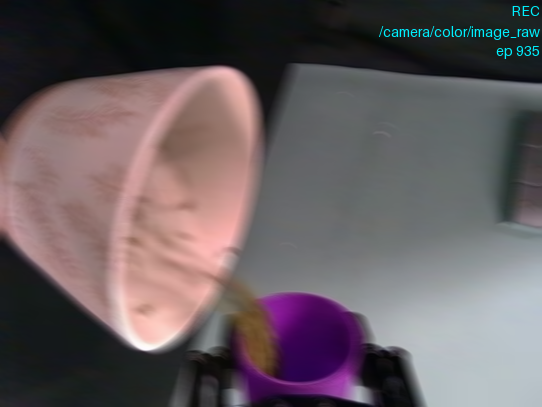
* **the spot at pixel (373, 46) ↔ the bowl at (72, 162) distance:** 785 mm
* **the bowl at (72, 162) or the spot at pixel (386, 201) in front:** the bowl at (72, 162)
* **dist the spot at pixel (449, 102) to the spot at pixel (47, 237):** 886 mm
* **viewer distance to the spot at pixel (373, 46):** 752 mm
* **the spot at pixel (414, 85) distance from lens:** 821 mm
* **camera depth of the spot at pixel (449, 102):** 798 mm
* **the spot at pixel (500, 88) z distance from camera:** 790 mm
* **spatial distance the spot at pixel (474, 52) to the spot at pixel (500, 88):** 135 mm
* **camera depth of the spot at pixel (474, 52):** 722 mm
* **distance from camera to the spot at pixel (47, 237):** 123 mm
